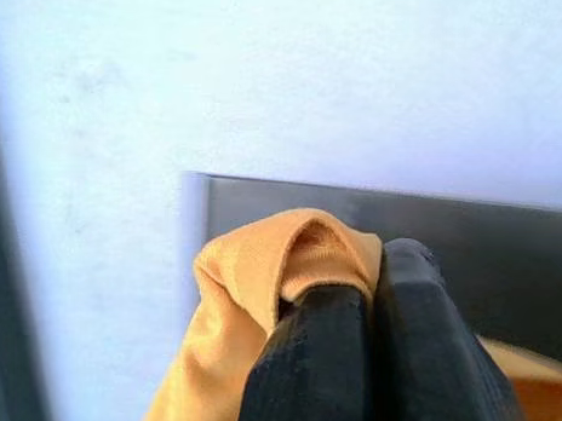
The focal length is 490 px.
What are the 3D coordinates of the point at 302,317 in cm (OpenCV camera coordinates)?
(0.3, 1.5, 6.8)

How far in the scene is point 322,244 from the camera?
8.1 centimetres

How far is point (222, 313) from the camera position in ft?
0.306

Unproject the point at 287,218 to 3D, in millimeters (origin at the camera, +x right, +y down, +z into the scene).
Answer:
(1, 1, 84)

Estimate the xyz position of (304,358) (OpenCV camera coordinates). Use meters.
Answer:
(0.003, 0.019, 0.061)

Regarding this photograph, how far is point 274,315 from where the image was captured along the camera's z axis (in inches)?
2.91

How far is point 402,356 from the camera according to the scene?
6.1 centimetres

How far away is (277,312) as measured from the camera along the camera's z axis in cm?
7.4

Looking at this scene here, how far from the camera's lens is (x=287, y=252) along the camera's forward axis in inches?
3.07

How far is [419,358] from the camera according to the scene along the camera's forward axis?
0.060m

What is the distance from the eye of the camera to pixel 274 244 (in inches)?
3.14

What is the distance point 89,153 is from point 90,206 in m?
0.062

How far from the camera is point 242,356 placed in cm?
9.2
